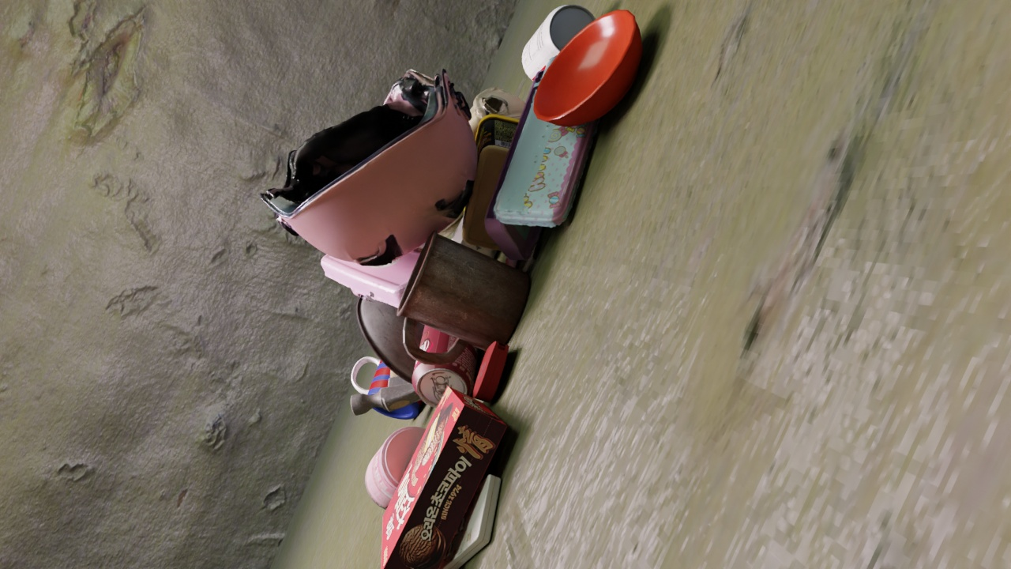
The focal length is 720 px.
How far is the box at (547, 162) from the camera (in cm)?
72.8
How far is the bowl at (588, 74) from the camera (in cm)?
66.2
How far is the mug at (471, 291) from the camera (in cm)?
70.4
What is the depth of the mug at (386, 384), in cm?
101.7
